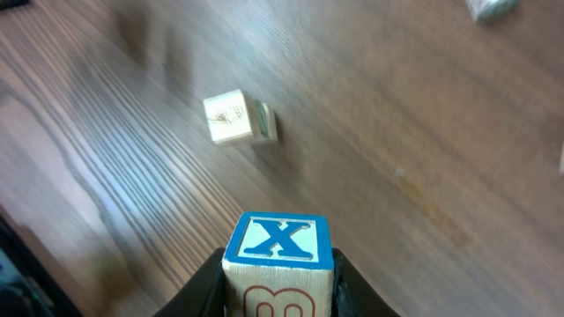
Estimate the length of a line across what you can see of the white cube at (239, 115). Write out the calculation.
Real size ≈ 3.4 cm
Opposite edges: (238, 90), (241, 140)
Apparent size = √((241 - 238)² + (140 - 90)²) = 50 px
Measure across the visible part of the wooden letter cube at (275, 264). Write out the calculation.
Real size ≈ 3.0 cm
Opposite edges: (222, 264), (333, 264)
Apparent size = 333 - 222 = 111 px
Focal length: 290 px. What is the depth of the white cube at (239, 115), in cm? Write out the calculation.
Distance from the camera = focal length · real size / apparent size = 290 · 3.4 / 50 = 19.7 cm
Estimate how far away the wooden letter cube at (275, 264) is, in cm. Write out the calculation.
Distance from the camera = focal length · real size / apparent size = 290 · 3.0 / 111 = 7.8 cm
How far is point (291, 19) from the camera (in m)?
0.280
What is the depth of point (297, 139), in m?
0.279
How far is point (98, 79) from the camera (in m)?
0.323
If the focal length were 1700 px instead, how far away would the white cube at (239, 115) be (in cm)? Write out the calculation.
Distance from the camera = focal length · real size / apparent size = 1700 · 3.4 / 50 = 115.6 cm
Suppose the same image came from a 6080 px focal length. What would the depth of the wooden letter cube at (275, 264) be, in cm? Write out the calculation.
Distance from the camera = focal length · real size / apparent size = 6080 · 3.0 / 111 = 164.3 cm
